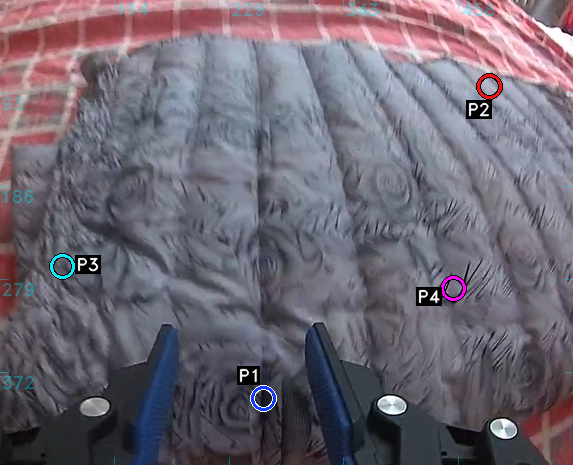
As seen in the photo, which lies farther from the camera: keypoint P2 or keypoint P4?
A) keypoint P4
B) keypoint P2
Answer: B
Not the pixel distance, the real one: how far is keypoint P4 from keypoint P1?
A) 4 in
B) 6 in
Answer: A
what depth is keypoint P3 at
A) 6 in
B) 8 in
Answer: A
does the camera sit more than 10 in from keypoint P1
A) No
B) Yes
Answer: A
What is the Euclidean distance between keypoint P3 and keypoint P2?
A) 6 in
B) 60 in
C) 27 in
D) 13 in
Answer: D
